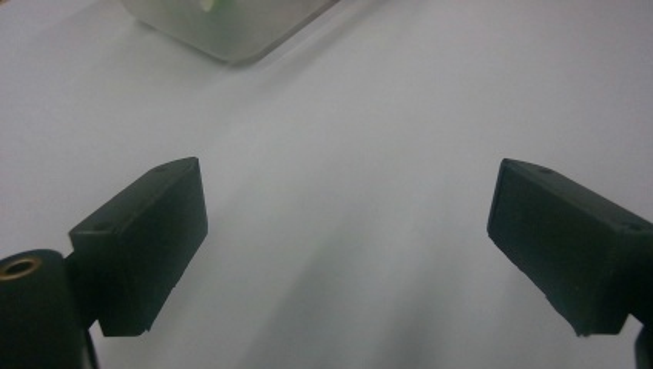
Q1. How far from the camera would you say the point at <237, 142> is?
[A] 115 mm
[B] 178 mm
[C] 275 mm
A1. B

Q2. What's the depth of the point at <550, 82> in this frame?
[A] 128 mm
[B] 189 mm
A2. B

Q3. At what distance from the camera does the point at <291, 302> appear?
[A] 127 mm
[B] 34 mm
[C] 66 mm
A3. A

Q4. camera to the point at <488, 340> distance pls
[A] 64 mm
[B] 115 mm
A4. B

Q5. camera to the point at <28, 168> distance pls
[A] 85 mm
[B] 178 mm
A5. B

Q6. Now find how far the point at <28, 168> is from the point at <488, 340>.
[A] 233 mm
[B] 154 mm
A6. A

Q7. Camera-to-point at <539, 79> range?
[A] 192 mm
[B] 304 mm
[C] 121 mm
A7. A

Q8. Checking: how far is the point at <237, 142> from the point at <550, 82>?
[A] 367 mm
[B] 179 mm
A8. B

